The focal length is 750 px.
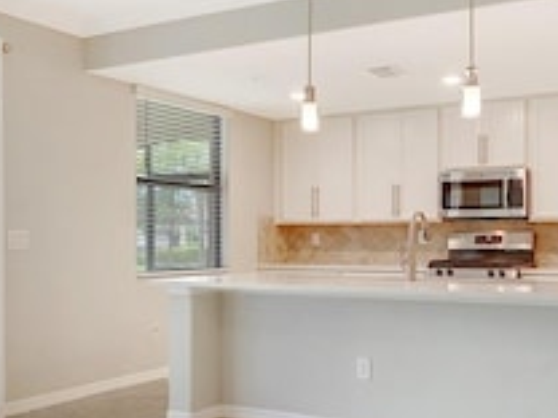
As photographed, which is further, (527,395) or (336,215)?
(336,215)

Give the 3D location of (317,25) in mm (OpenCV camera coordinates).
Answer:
(228, -1079, 4461)

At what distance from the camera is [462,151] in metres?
6.60

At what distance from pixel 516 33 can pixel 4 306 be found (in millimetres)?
3515

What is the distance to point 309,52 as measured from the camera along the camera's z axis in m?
4.84

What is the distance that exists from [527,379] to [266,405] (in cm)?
158

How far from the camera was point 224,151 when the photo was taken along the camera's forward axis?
693 cm

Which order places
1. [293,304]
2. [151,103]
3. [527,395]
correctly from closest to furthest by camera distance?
1. [527,395]
2. [293,304]
3. [151,103]

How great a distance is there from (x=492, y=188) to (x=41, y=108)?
145 inches

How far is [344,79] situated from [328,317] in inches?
82.8

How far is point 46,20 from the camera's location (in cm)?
502

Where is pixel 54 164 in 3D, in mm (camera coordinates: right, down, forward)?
(-1531, -295, 5078)

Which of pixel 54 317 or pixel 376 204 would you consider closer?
pixel 54 317

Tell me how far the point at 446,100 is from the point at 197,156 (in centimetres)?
225

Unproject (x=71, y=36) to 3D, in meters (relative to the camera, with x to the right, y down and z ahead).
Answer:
(-1.46, -1.20, 5.24)

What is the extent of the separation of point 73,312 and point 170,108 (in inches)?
80.4

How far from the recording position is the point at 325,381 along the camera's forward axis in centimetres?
436

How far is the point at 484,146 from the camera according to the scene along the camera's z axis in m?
6.50

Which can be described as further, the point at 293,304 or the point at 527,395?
the point at 293,304

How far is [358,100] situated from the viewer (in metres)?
6.54

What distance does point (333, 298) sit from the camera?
4290 millimetres

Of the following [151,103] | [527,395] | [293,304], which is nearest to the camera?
[527,395]

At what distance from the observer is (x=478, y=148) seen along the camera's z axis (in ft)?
21.4
